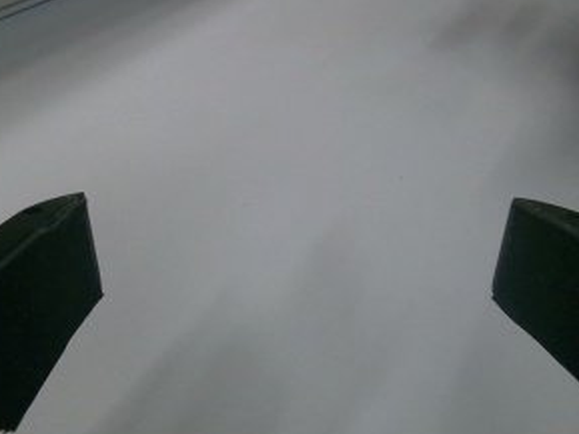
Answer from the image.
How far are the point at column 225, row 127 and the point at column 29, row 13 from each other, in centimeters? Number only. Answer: 12.9
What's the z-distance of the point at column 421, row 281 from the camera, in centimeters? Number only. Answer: 16.5
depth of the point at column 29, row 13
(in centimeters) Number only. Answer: 22.1
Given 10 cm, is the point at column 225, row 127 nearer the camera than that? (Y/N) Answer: N
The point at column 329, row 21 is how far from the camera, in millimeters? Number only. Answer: 259
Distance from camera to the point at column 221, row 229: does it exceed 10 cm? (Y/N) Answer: Y
